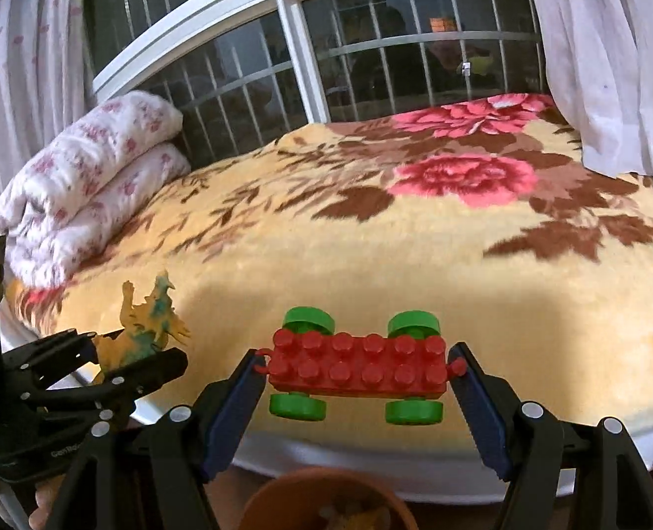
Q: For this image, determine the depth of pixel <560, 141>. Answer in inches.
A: I'd estimate 15.4 in.
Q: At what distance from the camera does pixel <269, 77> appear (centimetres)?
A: Roughly 79.0 cm from the viewpoint.
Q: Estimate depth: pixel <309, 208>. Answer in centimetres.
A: The camera is 41.1 cm from pixel <309, 208>.
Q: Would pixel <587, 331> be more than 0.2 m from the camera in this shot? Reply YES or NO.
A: NO.
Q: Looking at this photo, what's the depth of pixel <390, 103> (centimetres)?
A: The depth is 75.5 cm.
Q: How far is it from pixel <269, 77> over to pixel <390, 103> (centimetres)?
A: They're about 37.5 cm apart.
